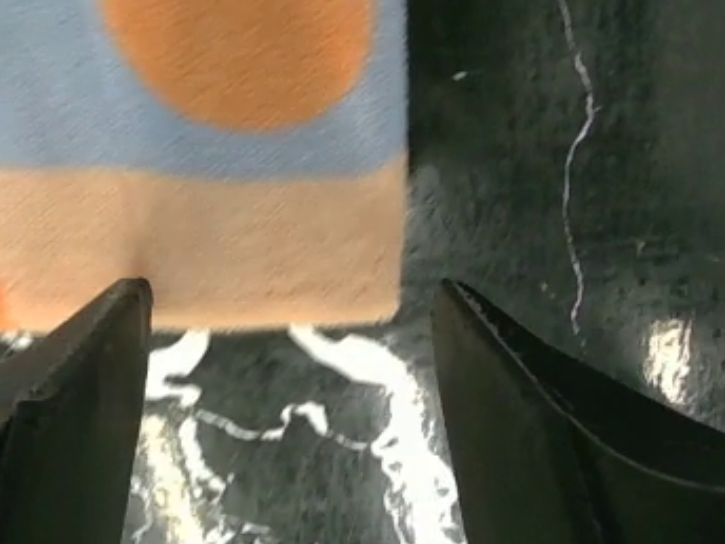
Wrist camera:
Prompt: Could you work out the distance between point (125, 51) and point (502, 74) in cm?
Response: 7.3

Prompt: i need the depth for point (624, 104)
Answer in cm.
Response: 16.8

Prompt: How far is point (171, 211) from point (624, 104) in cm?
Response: 9.3

